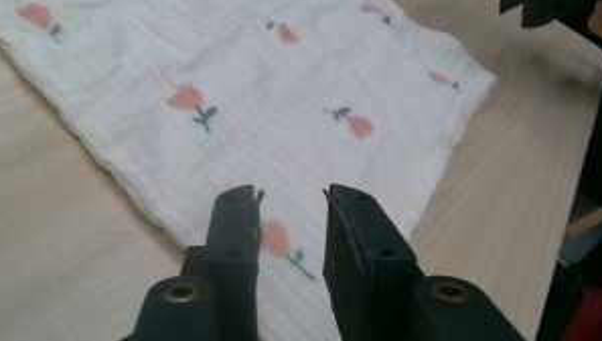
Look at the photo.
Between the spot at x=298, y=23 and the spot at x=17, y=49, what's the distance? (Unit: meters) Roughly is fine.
~0.17 m
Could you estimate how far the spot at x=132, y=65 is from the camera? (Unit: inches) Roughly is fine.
About 8 in from the camera.
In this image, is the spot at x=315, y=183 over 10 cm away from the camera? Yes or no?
yes
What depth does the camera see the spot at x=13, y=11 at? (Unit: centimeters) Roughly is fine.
About 20 cm.
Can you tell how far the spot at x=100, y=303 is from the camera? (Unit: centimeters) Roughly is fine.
It's roughly 13 cm from the lens.
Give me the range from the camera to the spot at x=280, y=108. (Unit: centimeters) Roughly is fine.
About 23 cm from the camera.
